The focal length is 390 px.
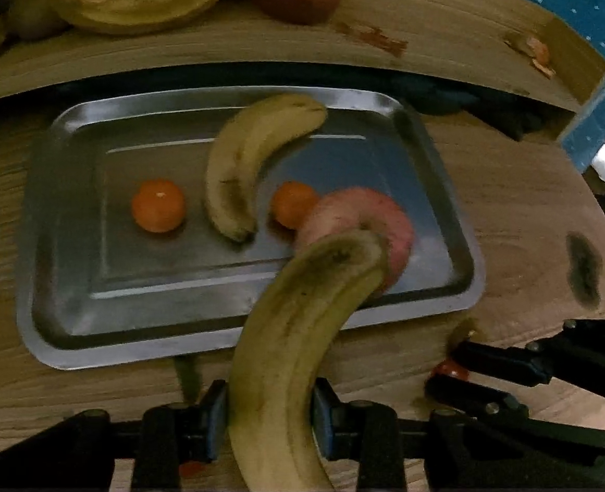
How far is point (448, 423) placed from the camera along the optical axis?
0.086 m

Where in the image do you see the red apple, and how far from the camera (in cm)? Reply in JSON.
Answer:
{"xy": [375, 217], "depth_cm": 20.4}

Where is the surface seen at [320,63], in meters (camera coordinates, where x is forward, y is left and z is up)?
(0.291, -0.017, 0.150)

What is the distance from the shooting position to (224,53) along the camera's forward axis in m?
0.250

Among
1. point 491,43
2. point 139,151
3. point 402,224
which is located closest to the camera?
point 402,224

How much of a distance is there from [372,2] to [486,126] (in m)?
0.178

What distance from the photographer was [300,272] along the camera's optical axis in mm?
142

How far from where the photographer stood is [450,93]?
0.341 m

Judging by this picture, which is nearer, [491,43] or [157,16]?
[157,16]

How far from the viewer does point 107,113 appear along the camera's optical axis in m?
0.255

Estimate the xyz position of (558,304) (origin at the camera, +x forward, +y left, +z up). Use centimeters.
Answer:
(27.1, -21.9, -4.1)

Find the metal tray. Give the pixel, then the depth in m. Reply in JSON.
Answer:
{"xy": [68, 257], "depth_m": 0.206}

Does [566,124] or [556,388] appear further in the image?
[566,124]

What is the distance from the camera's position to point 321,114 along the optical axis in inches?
11.03

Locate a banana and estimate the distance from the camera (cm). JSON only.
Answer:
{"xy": [296, 350], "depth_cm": 13.0}

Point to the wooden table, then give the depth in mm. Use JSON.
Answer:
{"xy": [526, 267], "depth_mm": 283}

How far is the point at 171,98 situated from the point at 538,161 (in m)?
0.379

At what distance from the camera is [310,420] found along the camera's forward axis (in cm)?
12.8

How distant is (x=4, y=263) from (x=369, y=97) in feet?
1.010

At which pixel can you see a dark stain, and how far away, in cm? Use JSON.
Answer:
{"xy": [584, 270], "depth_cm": 30.1}

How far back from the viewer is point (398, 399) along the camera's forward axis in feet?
0.676

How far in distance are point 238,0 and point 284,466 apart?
13.34 inches
